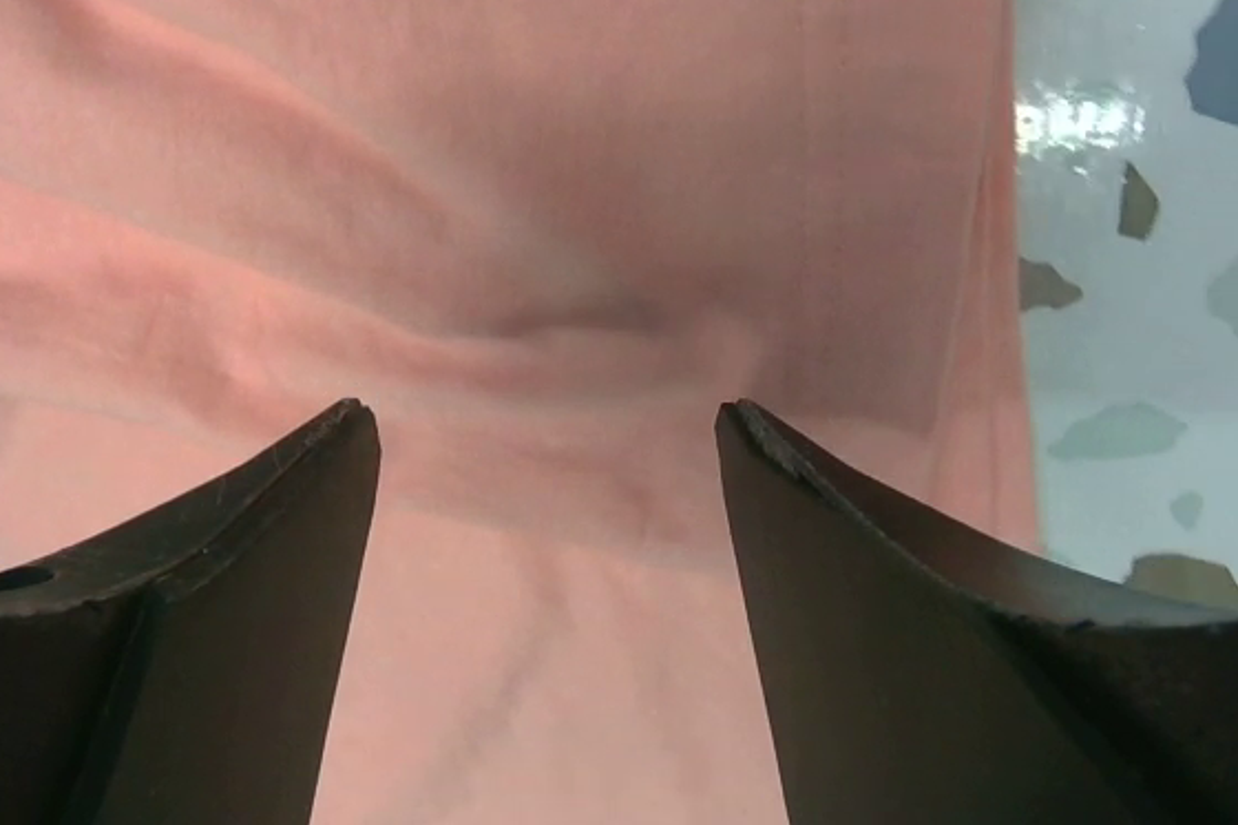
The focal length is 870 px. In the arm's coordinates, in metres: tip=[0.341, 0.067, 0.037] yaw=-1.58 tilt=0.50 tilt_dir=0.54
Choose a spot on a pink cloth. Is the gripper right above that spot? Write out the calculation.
Pink cloth: pixel (558, 116)
Where the gripper would land: (579, 352)
Gap right in the picture ≈ -0.003 m
Gap up in the picture ≈ 0.047 m
Picture right, in the arm's axes = (cos(yaw), sin(yaw)) = (cos(-1.58), sin(-1.58)) = (-0.009, -1.000)
Picture up, in the arm's axes = (-sin(yaw), cos(yaw)) = (1.000, -0.009)
Move = gap right × picture right + gap up × picture up = -0.003 × (-0.009, -1.000) + 0.047 × (1.000, -0.009) = (0.047, 0.003) m
New position = tip + move = (0.341, 0.067) + (0.047, 0.003) = (0.388, 0.070) m
Distance to move = √(0.047² + 0.003²) = 0.047 m
Lined up (within 0.02 m)? 0.047 ≥ 0.02, so no
